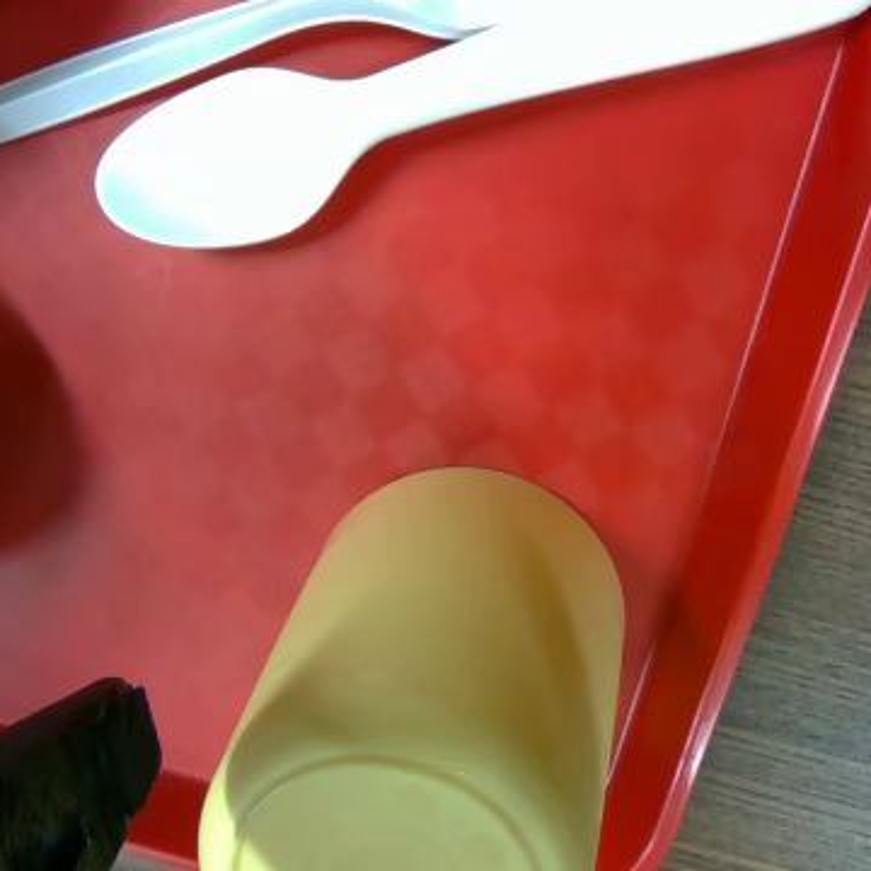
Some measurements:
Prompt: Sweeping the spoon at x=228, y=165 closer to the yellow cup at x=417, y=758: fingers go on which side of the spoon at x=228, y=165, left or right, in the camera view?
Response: Left

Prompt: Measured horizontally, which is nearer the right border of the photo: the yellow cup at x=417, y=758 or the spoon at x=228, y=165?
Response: The yellow cup

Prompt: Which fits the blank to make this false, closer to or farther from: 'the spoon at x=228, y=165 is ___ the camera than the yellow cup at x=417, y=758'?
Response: Closer to

